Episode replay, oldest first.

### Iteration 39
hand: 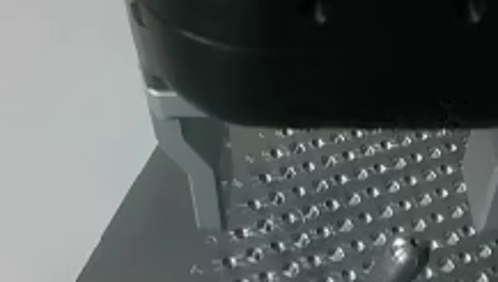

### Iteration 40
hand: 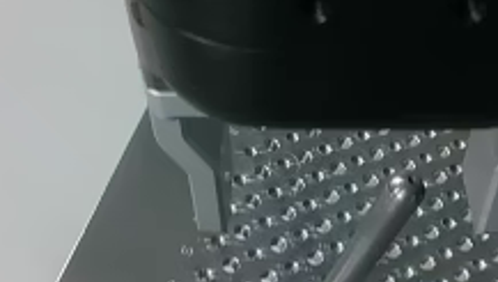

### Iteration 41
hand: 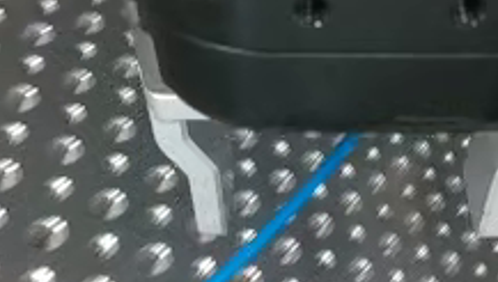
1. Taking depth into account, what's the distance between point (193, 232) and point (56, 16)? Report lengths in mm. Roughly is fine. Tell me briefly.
The Euclidean distance from point (193, 232) to point (56, 16) measures 86 mm.
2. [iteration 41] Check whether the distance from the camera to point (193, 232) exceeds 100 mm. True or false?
True
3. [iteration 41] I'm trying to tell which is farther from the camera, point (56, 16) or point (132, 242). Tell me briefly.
Between point (132, 242) and point (56, 16), the one that lies farther from the camera is point (56, 16).
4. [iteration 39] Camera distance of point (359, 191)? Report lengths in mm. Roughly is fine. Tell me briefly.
The depth of point (359, 191) is 395 mm.
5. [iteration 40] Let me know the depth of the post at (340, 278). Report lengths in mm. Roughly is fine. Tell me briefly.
From the lens, the post at (340, 278) is about 240 mm away.
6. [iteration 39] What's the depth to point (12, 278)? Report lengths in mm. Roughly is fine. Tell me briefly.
From where the picture was taken, point (12, 278) is about 324 mm away.
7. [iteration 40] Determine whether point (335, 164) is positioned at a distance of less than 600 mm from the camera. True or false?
True
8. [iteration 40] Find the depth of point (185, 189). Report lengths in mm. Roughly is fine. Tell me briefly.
In camera coordinates, point (185, 189) has a depth of 367 mm.
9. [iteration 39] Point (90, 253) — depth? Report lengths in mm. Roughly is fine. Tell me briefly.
The distance from the camera to point (90, 253) is 339 mm.
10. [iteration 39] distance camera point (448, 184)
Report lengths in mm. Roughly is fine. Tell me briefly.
Point (448, 184) sits 412 mm from the camera.
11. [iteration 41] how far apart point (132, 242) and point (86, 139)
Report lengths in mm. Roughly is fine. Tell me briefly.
Measured point to point, point (132, 242) and point (86, 139) are 35 mm apart.
